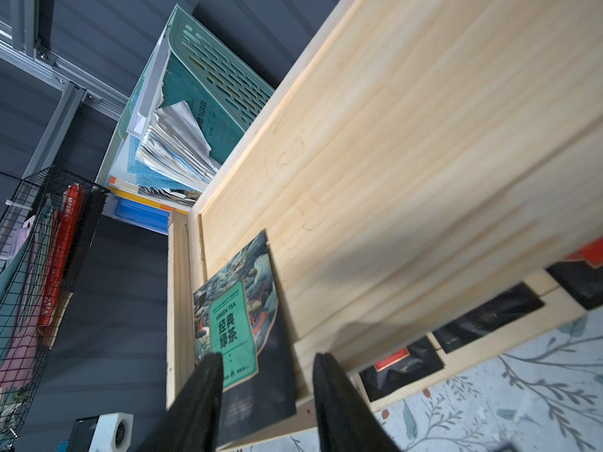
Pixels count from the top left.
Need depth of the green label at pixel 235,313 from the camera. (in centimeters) 14.5
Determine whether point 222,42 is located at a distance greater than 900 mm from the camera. no
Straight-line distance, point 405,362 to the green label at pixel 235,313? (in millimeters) 193
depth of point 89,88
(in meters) 0.502
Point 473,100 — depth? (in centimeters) 10.0
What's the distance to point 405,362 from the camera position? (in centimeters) 25.9
